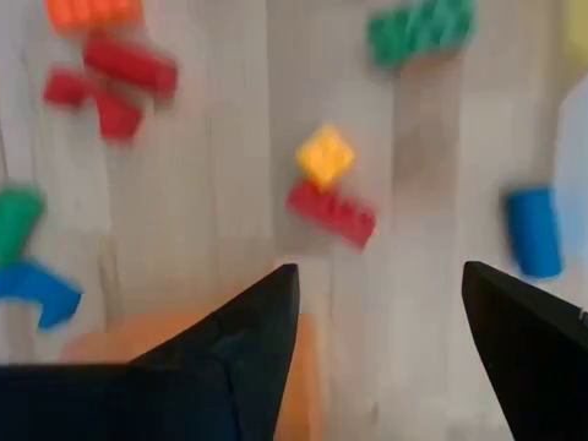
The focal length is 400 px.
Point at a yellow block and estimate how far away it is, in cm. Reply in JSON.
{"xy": [326, 154], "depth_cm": 28.3}
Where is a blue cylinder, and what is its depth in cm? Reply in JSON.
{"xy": [533, 233], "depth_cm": 26.7}
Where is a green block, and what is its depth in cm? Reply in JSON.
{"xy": [16, 208], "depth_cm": 32.4}
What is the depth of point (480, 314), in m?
0.10
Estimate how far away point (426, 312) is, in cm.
31.2
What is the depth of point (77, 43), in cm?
31.3
